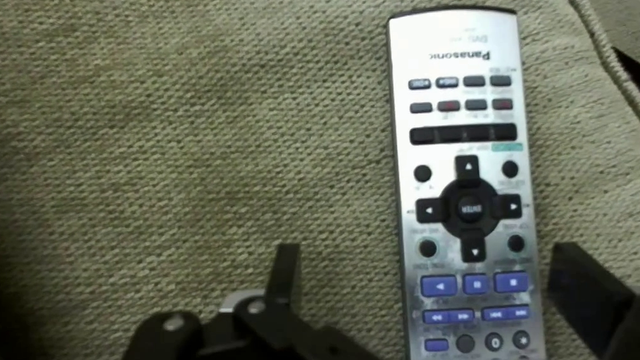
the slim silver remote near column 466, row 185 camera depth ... 16.6 cm
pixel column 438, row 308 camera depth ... 16.2 cm
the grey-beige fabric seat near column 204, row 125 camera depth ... 19.5 cm
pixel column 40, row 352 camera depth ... 17.0 cm
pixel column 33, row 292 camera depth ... 17.4 cm
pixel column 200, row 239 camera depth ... 18.3 cm
